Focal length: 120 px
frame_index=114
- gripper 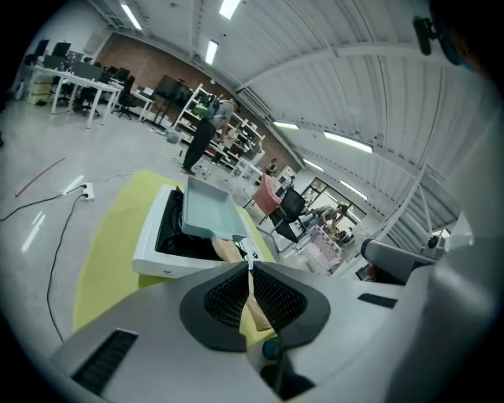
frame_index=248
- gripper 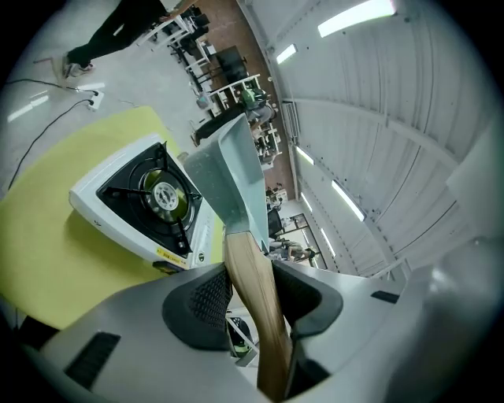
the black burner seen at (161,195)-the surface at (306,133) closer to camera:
The black burner seen at (161,195).
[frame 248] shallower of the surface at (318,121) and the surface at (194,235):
The surface at (194,235).
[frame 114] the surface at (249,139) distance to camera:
4.26 m.
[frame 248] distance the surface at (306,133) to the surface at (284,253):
3.81 m.
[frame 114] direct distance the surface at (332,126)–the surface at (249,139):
2.92 m.
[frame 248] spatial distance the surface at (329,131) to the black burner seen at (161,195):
3.49 m.
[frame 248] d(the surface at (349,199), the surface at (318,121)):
2.19 m.
